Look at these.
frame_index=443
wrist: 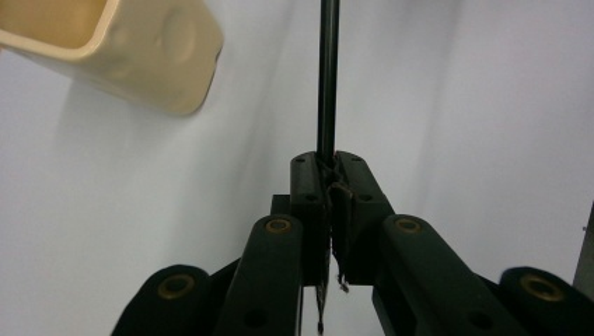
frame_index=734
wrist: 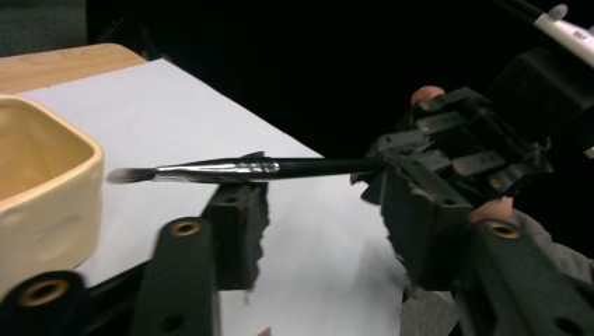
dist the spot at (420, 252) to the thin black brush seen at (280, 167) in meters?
0.046
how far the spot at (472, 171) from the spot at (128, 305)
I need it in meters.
0.154
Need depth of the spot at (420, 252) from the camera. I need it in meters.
0.079
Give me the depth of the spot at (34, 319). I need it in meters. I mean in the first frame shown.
0.257
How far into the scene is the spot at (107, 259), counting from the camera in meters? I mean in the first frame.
0.251
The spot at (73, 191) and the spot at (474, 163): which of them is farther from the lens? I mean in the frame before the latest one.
spot at (73, 191)
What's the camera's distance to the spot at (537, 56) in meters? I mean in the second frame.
0.165
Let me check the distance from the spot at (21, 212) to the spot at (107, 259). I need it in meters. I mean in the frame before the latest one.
0.095
